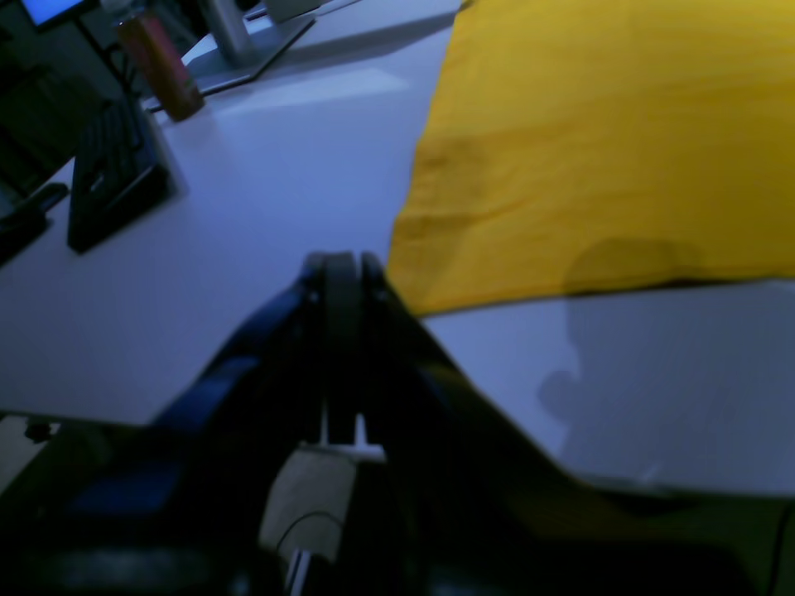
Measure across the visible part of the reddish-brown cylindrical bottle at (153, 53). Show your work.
Actual size ≈ 5.5 cm
Edge pixels: (135, 64), (172, 43)
Size in pixels = √((172 − 135)² + (64 − 43)²) = 43 px
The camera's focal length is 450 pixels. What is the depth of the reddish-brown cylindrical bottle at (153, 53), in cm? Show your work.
Distance = focal length × actual size / size in pixels = 450 × 5.5 / 43 = 57.6 cm
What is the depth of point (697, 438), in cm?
14.6
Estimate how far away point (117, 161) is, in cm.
50.2
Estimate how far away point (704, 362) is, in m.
0.16
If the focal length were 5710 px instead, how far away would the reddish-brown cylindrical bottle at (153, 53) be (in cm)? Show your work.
Distance = focal length × actual size / size in pixels = 5710 × 5.5 / 43 = 730.3 cm
